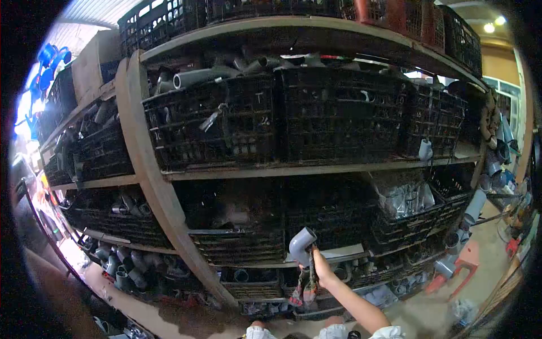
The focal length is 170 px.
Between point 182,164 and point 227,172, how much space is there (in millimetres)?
112

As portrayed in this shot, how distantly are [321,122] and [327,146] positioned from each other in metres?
0.052

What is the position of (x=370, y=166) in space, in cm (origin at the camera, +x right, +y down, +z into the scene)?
(21.7, -0.8, 37.7)

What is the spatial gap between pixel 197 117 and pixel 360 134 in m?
0.344

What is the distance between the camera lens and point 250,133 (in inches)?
13.24

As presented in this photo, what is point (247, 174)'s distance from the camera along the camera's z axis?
39.1 centimetres

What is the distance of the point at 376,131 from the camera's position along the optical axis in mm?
340

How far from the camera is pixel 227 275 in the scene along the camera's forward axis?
2.020 feet

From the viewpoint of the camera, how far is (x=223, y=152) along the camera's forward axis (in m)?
0.353

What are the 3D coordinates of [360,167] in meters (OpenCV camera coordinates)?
(0.190, -0.005, 0.380)

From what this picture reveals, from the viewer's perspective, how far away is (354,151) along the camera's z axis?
359 mm

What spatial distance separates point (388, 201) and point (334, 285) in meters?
0.338

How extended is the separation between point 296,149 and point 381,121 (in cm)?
20.5

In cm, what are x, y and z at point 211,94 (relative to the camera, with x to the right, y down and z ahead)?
(-13.1, -14.3, 29.4)

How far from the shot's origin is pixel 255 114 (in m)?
0.323

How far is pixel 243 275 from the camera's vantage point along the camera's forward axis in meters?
0.625

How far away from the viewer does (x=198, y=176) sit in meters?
0.404
